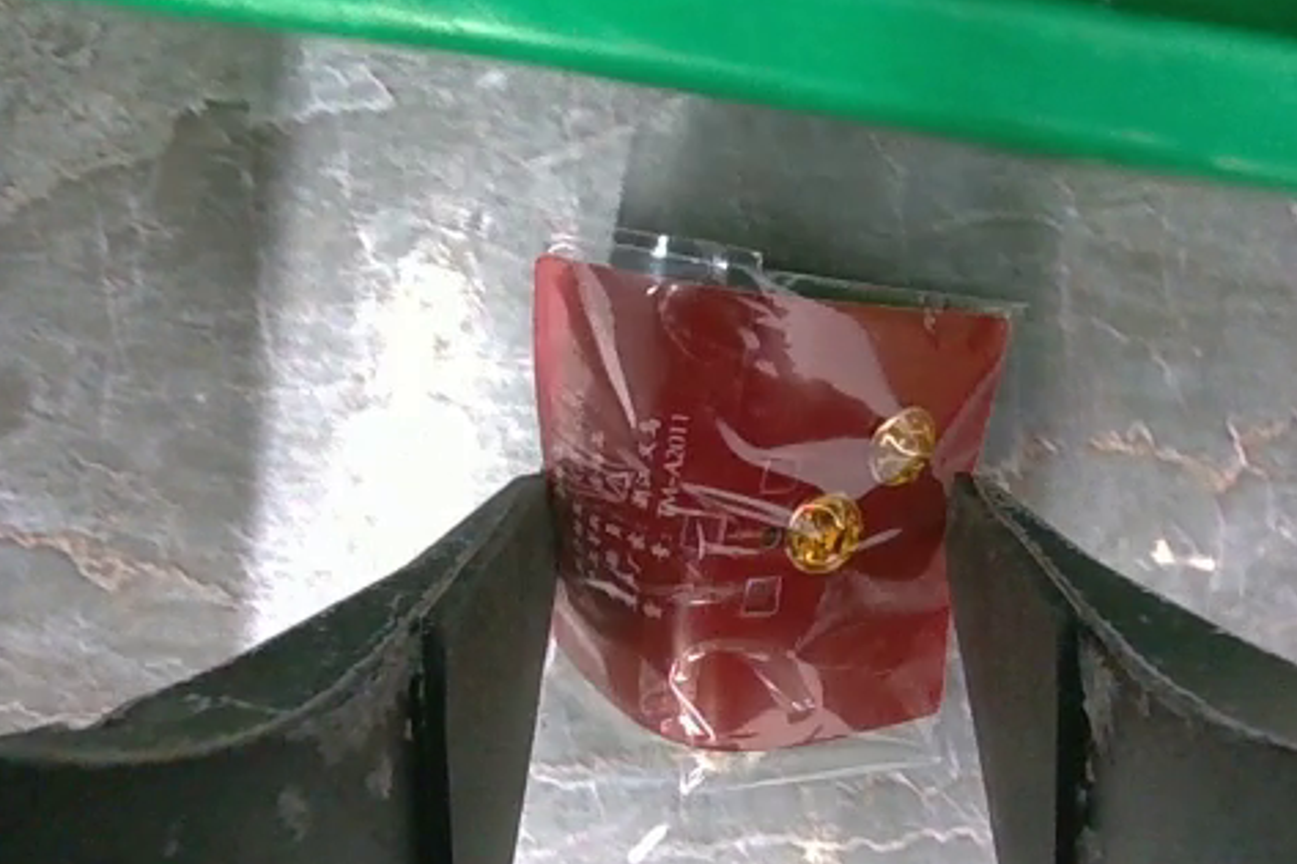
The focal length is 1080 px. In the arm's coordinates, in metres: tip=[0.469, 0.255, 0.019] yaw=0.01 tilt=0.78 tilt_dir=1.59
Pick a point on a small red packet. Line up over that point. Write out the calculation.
Small red packet: pixel (755, 440)
Spot straight below the gripper: (749, 506)
Gap right in the image ≈ 0.001 m
Gap up in the image ≈ 0.012 m
Image right, in the arm's axes = (cos(yaw), sin(yaw)) = (cos(0.01), sin(0.01)) = (1.000, 0.010)
Image up, in the arm's axes = (-sin(yaw), cos(yaw)) = (-0.010, 1.000)
Move = gap right × image right + gap up × image up = 0.001 × (1.000, 0.010) + 0.012 × (-0.010, 1.000) = (0.001, 0.012) m
Goal = tip + move = (0.469, 0.255) + (0.001, 0.012) = (0.470, 0.267) m
Length of the move = √(0.001² + 0.012²) = 0.012 m
Lined up before moving (within 0.02 m)? 0.012 < 0.02, so yes
